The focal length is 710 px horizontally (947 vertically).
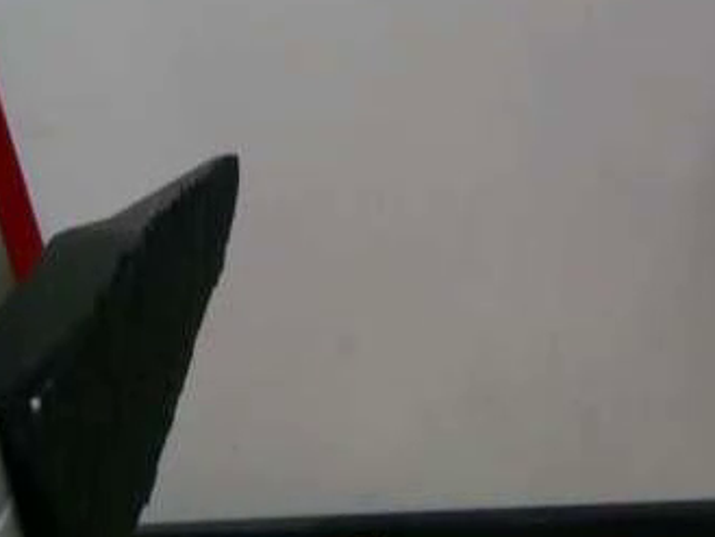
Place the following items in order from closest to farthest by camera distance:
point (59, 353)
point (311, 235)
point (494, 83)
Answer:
1. point (59, 353)
2. point (494, 83)
3. point (311, 235)

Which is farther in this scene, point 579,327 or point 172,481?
point 172,481

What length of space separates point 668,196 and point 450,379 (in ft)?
0.671

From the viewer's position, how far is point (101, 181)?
0.584 m

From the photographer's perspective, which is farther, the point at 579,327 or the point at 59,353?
the point at 579,327

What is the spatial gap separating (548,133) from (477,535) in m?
0.284

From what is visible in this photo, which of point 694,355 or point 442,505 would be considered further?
point 442,505

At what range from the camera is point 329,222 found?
551 millimetres

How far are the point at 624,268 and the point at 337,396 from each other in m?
0.250

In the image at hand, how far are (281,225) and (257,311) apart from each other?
6.6cm

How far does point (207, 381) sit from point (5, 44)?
0.829 ft

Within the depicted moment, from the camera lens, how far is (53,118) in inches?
22.54

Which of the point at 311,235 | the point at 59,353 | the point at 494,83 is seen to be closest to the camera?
the point at 59,353

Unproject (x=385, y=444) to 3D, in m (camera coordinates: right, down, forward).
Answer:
(0.027, 0.113, 0.618)

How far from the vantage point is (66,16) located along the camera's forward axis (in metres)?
0.538

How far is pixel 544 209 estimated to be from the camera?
505 millimetres

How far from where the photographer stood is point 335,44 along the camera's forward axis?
497mm

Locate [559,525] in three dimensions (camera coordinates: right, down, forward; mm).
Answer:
(174, 164, 599)

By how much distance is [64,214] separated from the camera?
60.2 centimetres

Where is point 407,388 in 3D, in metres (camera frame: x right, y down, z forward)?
(0.044, 0.074, 0.591)

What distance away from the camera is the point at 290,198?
1.808ft

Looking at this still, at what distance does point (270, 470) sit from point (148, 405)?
1.874ft

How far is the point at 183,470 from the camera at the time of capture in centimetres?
67.9
